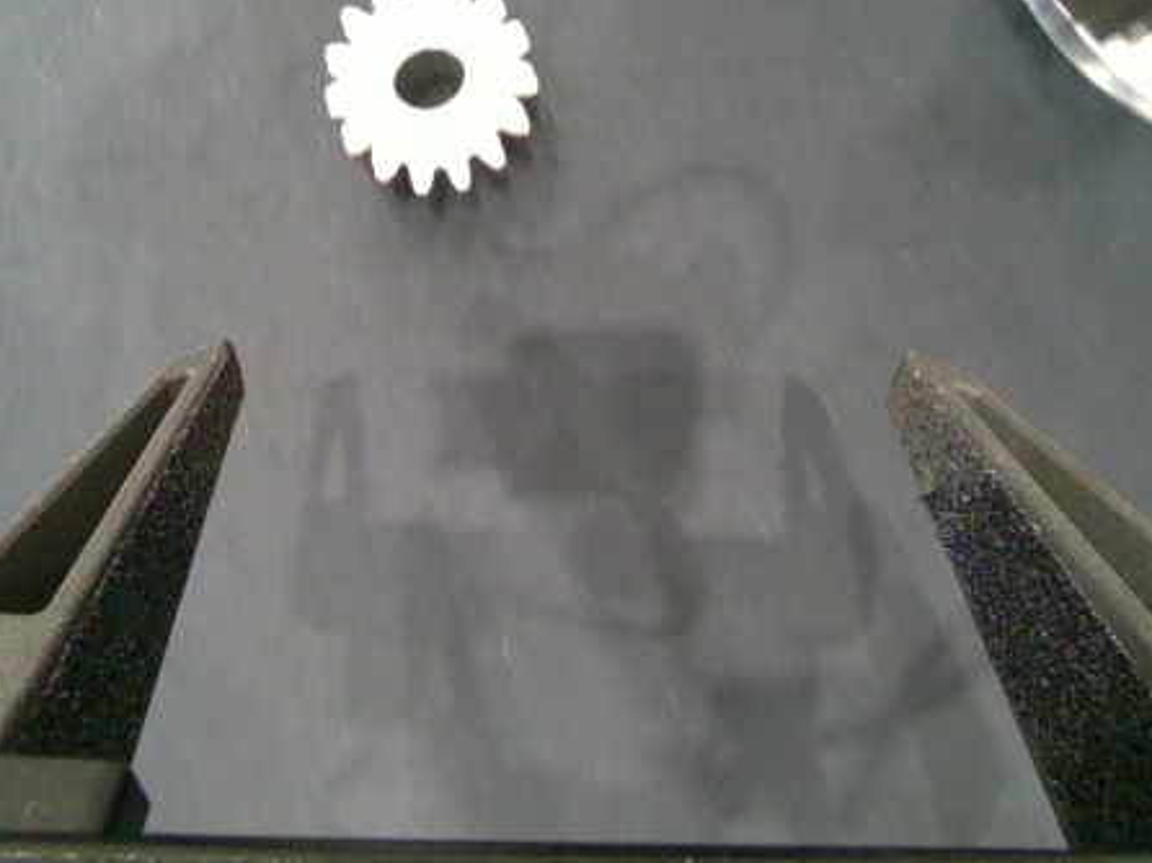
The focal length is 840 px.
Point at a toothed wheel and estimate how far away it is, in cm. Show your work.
Position in the image: (430, 89)
Endpoints: (334, 81), (535, 81)
Size in the image = 535 - 334 = 201 px
Real size: about 4.5 cm
Distance from the camera = focal length * real size / size in the image = 840 * 4.5 / 201 = 18.8 cm
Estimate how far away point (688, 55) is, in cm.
19.3
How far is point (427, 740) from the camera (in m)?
0.203
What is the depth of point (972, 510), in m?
0.101
